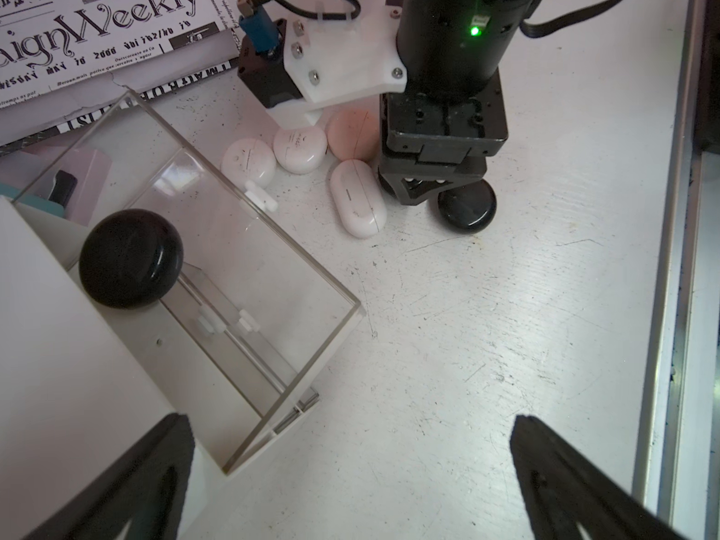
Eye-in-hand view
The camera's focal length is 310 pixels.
Is the newspaper at (12, 43) right of the gripper or left of it? Reply in plain English. My answer: left.
From the camera, how far is the newspaper at (12, 43)? Reply in plain English. Looks like 253 mm.
image from the wrist: is it up or down to get on the newspaper at (12, 43)
Reply in plain English. Camera frame says up.
